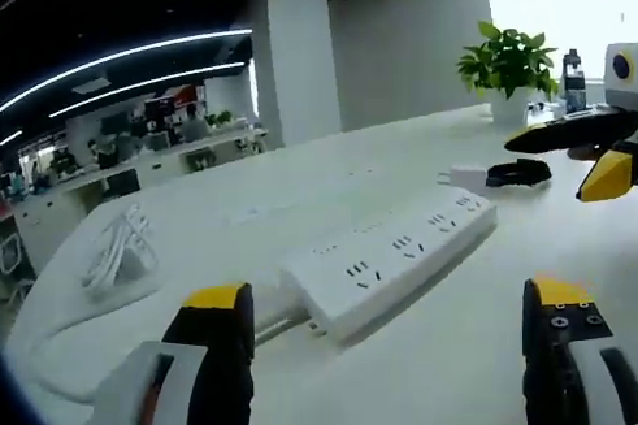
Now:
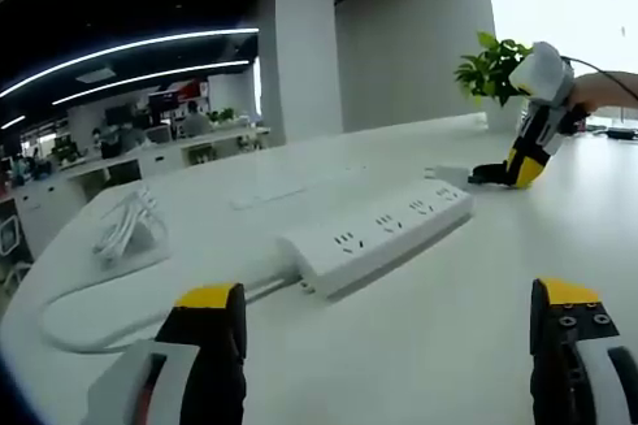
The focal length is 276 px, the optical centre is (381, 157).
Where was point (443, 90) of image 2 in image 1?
[441, 84]
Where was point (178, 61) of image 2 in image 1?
[173, 66]
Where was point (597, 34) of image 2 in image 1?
[596, 21]
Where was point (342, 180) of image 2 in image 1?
[346, 187]
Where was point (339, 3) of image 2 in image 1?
[332, 0]
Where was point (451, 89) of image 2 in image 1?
[451, 82]
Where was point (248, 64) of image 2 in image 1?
[244, 66]
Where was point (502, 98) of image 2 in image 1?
[508, 89]
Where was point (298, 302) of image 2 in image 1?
[306, 345]
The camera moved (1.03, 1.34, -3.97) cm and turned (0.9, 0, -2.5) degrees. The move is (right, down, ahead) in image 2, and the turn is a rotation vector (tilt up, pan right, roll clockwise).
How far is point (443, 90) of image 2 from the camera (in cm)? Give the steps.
Same point in image 1: (441, 84)
Lens distortion: small
Corrected for the turn = (441, 84) rotated by (-0.9, 0, 2.5) degrees = (444, 91)
Disparity in x = 444 - 443 = 1 px, too small to triangulate
Estimated depth ≈ 273.9 cm
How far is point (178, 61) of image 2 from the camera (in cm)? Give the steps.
Same point in image 1: (173, 66)
Lens distortion: too large to triangulate
Estimated depth ≈ 378.0 cm
